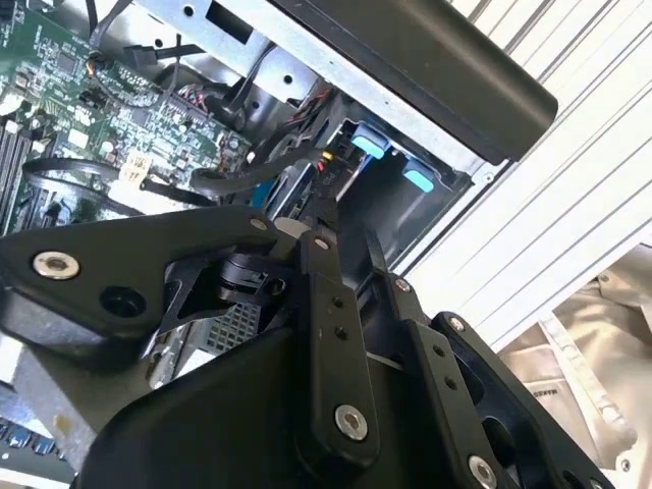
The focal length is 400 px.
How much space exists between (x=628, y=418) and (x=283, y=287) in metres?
0.64

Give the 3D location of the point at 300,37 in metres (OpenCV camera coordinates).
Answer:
(-0.009, -0.079, 0.154)

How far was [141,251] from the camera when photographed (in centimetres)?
7.8

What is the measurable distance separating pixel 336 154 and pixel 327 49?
0.05 metres

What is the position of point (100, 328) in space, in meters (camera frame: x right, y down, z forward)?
(-0.034, 0.013, 0.061)

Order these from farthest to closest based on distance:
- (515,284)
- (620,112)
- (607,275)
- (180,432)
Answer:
(607,275) → (515,284) → (620,112) → (180,432)

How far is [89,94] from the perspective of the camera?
303 millimetres

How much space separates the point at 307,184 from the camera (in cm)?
21.3

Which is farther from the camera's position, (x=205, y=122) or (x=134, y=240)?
(x=205, y=122)

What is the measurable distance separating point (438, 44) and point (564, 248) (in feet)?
1.12

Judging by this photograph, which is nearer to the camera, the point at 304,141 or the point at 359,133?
the point at 359,133

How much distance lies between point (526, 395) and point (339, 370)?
5.3cm

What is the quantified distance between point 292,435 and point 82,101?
332 mm

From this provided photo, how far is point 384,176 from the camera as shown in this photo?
292 mm

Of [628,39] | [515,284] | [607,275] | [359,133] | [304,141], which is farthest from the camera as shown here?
[607,275]

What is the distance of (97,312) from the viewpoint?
0.06 m

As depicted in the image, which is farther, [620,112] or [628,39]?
[620,112]

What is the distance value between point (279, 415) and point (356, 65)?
0.14 meters

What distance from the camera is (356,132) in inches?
7.35

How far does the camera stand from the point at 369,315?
11.9cm

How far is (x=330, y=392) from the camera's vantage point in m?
0.07

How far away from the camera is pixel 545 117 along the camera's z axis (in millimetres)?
173

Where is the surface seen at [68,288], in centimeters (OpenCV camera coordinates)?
(-4.1, 0.7, 6.3)
